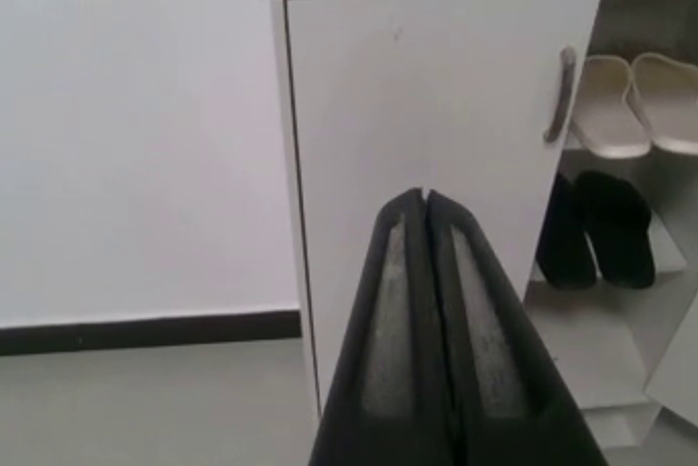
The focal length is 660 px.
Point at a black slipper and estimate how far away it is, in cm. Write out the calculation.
Location: (613, 210)
Opposite edges: (588, 237), (649, 221)
Span in pixels = sqrt((649 - 588)^2 + (237 - 221)^2) = 63 px
True span: about 10.3 cm
Depth = focal length * true span / span in pixels = 660 * 10.3 / 63 = 107.9 cm
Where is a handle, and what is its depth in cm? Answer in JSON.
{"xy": [568, 51], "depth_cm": 61.5}
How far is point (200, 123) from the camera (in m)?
1.00
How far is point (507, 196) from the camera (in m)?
0.74
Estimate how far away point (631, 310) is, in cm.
118.9
